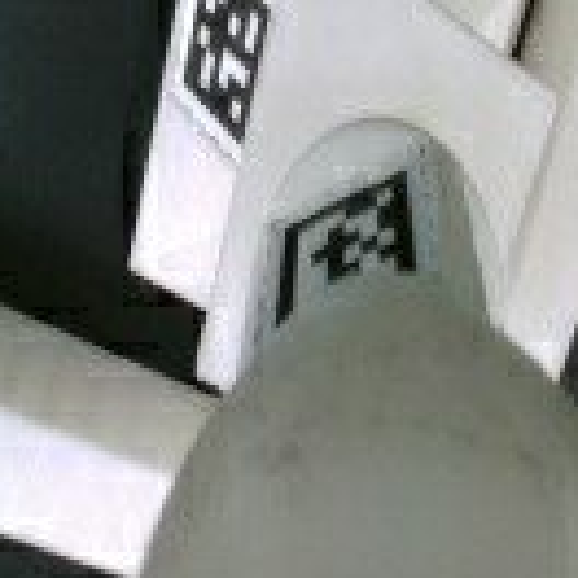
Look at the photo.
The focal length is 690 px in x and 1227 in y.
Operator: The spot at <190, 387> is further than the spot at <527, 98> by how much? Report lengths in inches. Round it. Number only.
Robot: 2
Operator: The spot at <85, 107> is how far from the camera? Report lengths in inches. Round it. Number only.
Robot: 8
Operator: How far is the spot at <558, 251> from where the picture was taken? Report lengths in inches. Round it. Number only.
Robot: 7
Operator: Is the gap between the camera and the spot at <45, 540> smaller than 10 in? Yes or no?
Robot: yes
